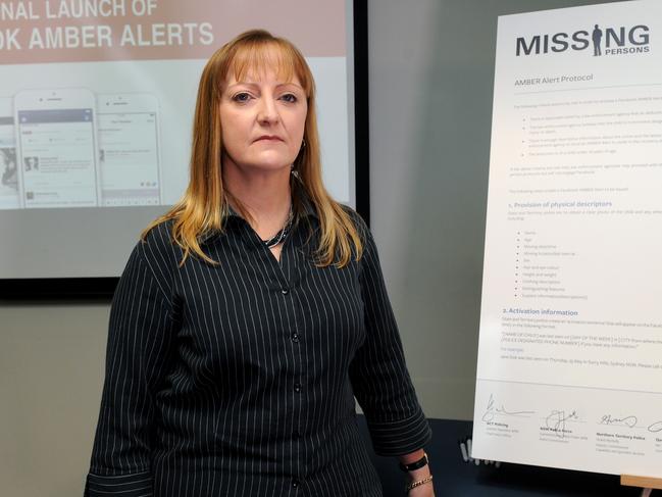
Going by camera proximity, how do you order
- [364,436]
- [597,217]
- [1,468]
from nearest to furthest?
[597,217] < [364,436] < [1,468]

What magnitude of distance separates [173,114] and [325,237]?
2.84 feet

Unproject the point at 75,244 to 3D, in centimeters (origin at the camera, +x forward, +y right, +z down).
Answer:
(182, -76, -1)

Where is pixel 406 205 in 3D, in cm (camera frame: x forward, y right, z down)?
(179, 22, -13)

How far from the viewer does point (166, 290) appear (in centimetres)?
102

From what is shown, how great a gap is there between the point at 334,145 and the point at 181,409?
3.12 ft

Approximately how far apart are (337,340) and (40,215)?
46.9 inches

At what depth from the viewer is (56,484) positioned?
192 centimetres

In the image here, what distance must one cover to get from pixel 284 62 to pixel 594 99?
2.22 ft

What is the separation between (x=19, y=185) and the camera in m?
1.80

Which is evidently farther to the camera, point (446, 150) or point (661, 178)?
point (446, 150)

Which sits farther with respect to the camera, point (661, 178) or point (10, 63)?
point (10, 63)

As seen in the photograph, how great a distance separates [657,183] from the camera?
121 centimetres

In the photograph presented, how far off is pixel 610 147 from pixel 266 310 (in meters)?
0.79

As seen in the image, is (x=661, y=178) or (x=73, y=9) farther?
(x=73, y=9)

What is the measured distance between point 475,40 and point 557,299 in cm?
83

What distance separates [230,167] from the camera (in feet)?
3.59

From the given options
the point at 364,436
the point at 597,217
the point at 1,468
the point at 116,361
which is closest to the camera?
the point at 116,361

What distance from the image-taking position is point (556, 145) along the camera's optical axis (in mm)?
1299

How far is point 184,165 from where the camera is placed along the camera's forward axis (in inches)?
70.1

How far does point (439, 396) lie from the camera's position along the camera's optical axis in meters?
1.83

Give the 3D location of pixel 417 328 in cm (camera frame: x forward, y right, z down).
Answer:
(182, 26, 24)

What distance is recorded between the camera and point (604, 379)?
1.22 metres
